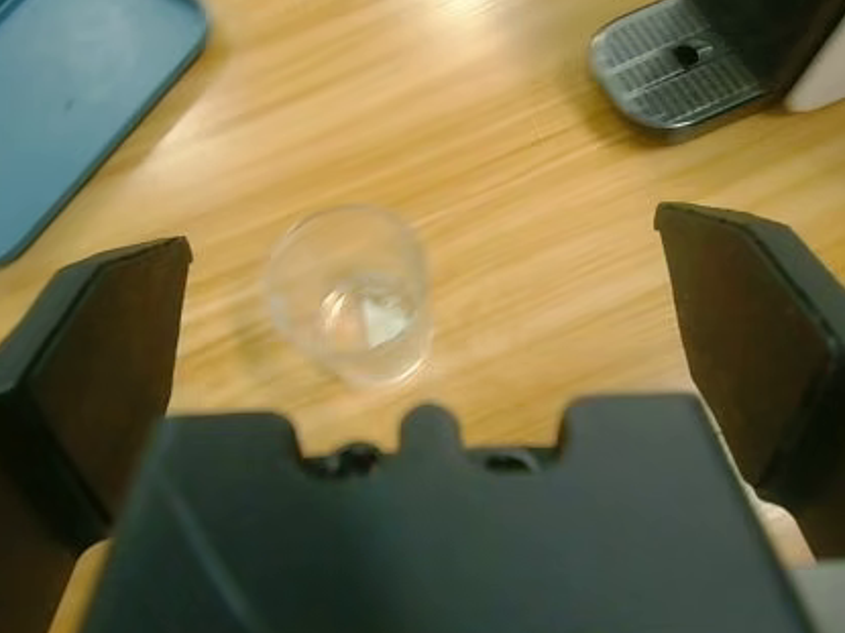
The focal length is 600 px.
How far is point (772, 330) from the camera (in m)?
0.086
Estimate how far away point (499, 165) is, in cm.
36.5
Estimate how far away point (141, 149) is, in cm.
39.2
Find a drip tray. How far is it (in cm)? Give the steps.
Position in the image: (670, 72)
Opposite edges: (622, 16), (715, 124)
Size in the image = √((715 − 622)² + (124 − 16)²) = 143 px
Actual size ≈ 8.6 cm
Distance from the camera = focal length × actual size ÷ size in the image = 600 × 8.6 ÷ 143 = 36.1 cm
